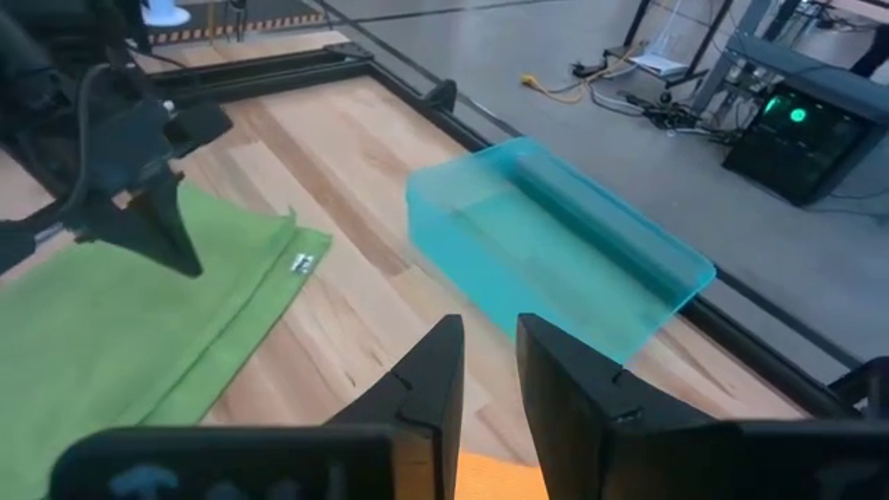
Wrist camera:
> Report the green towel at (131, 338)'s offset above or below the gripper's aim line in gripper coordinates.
12.8 centimetres down
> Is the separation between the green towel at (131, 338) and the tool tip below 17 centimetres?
No
